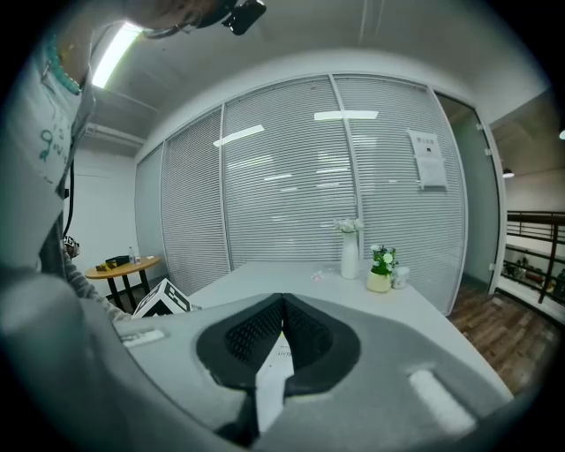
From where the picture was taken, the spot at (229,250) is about 1159 millimeters away.
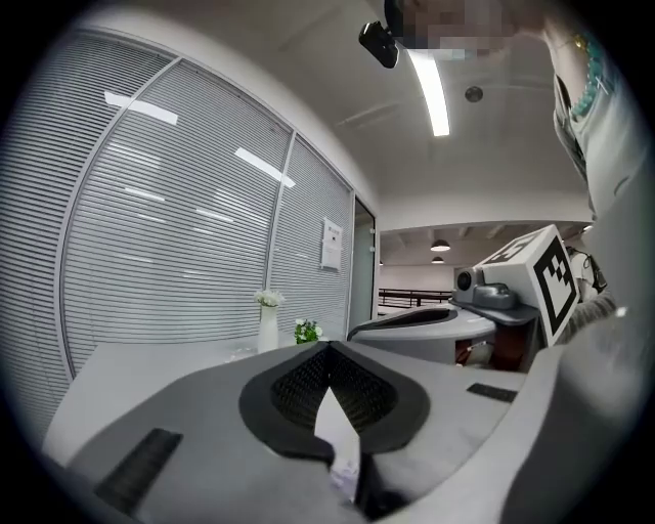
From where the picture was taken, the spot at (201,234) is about 654 millimeters away.
